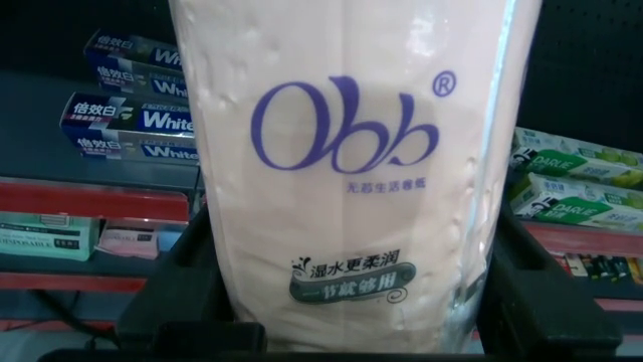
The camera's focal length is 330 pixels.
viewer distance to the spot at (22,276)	66 cm.
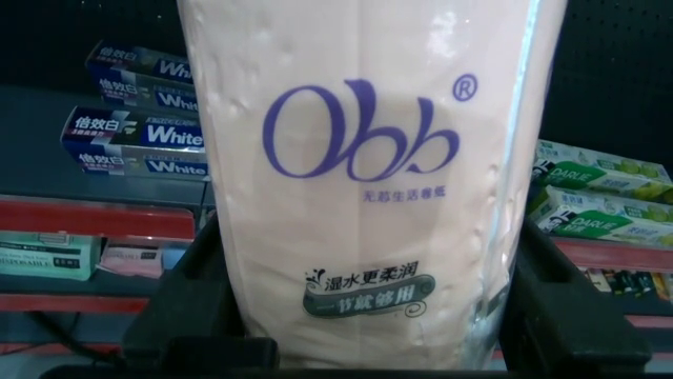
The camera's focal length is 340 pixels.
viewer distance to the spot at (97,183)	37 cm.
